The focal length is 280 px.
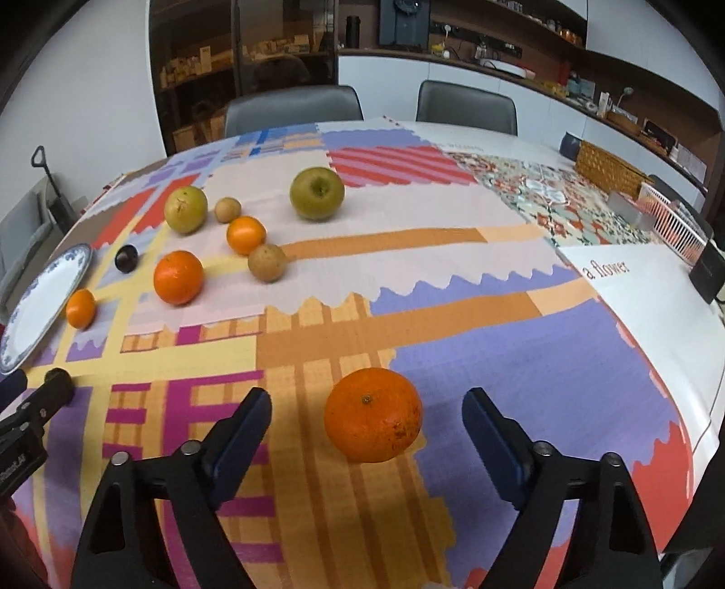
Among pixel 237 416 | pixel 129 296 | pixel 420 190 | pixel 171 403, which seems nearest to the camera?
pixel 237 416

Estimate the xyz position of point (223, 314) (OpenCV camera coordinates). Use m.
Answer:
(-0.095, 0.001, 0.168)

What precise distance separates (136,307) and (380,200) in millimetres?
249

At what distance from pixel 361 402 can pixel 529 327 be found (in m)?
0.13

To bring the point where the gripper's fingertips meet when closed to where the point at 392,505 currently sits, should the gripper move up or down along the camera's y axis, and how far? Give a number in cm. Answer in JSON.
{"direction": "down", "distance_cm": 4.7}

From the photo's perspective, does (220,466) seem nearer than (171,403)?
Yes

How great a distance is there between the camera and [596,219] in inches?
12.12

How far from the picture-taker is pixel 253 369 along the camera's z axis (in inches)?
5.63

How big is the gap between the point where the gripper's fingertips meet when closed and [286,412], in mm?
43

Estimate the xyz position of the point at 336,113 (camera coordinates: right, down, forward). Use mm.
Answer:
(-79, -518, 594)

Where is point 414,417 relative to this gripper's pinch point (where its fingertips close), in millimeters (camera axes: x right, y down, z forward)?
(17, 4, -28)

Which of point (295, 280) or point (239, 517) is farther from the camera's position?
point (295, 280)

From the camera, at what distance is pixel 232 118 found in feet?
1.74

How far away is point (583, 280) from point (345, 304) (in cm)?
20.9

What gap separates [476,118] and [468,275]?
2.803ft

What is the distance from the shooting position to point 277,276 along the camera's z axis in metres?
0.18

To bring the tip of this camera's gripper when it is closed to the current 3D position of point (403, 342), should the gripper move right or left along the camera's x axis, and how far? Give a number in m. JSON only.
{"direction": "right", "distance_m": 0.019}

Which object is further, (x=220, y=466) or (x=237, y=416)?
(x=237, y=416)

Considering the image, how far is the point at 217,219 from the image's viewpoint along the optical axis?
23.7 centimetres

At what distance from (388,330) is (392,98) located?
1190 millimetres

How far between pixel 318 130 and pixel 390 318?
53.3 centimetres

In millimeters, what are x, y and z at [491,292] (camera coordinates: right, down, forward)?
(89, -14, 187)

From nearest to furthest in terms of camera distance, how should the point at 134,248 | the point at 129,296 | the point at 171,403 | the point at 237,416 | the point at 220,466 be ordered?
the point at 220,466
the point at 237,416
the point at 171,403
the point at 129,296
the point at 134,248

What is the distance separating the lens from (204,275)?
19.2 cm

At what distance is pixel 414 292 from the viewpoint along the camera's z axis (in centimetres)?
18.4

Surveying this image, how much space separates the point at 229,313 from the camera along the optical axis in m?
0.17

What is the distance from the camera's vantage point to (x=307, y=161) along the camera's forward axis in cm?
35.5
